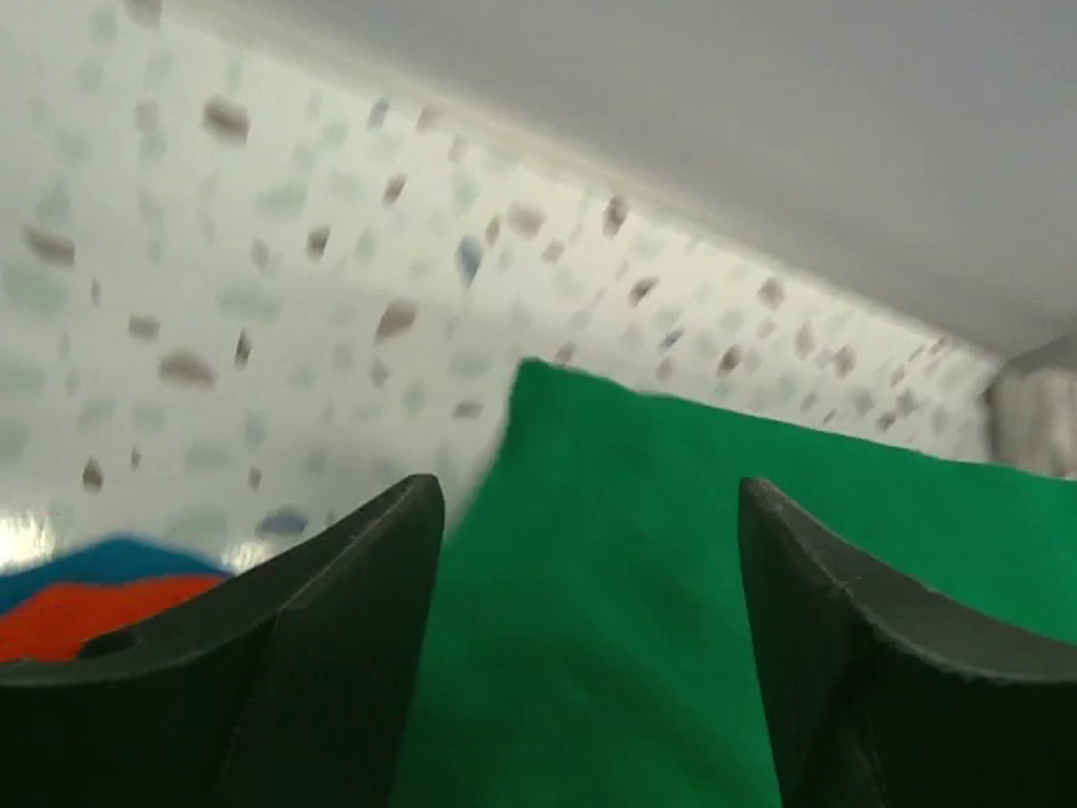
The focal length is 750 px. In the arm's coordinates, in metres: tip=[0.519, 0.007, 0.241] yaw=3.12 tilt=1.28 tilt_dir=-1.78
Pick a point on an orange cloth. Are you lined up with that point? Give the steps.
Orange cloth: pixel (62, 616)
Spot straight below the gripper: (325, 589)
Offset right in the picture ≈ -0.091 m
Offset up in the picture ≈ -0.015 m
Picture right, in the arm's axes = (cos(yaw), sin(yaw)) = (cos(3.12), sin(3.12)) = (-1.000, 0.022)
Picture up, in the arm's axes = (-sin(yaw), cos(yaw)) = (-0.022, -1.000)
Move = offset right * picture right + offset up * picture up = -0.091 * (-1.000, 0.022) + (-0.015) * (-0.022, -1.000) = (0.091, 0.013) m
Goal = tip + move = (0.519, 0.007) + (0.091, 0.013) = (0.610, 0.020) m
Distance to move = sqrt(0.091^2 + 0.013^2) = 0.092 m
Lined up (within 0.02 m)? 0.092 >= 0.02, so no
